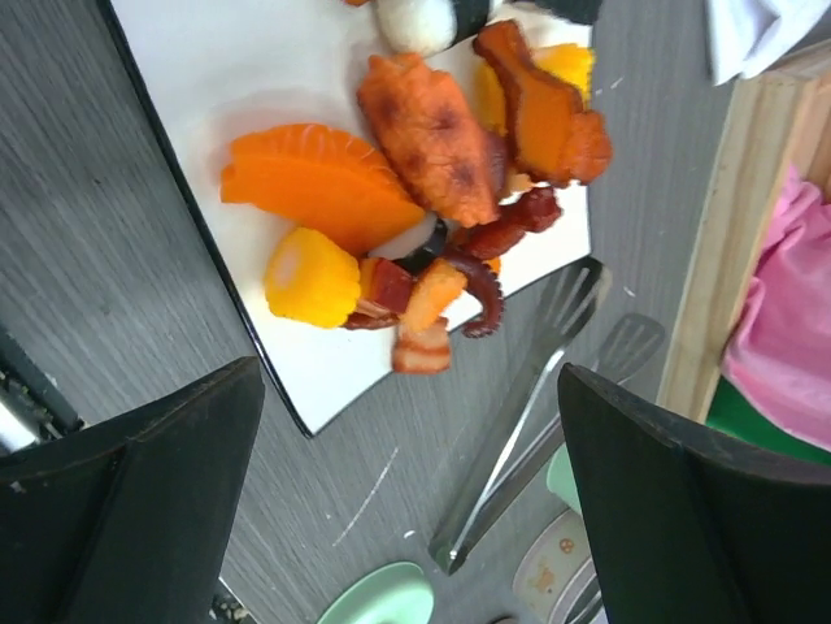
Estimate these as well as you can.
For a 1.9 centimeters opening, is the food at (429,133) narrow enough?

nope

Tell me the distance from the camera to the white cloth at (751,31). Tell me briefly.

About 34.8 centimeters.

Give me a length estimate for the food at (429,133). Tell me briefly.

7.0 centimeters, roughly.

